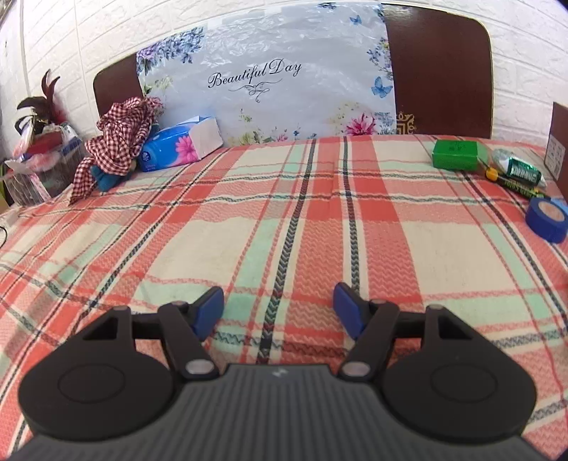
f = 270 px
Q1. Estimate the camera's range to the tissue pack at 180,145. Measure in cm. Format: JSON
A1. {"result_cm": 39}

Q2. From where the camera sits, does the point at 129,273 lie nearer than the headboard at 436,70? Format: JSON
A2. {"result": true}

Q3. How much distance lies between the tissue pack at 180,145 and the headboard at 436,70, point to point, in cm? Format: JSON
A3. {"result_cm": 45}

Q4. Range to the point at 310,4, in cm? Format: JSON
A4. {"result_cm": 31}

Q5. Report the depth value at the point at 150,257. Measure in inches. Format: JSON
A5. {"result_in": 8}

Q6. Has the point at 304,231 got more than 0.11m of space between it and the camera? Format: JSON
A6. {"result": true}

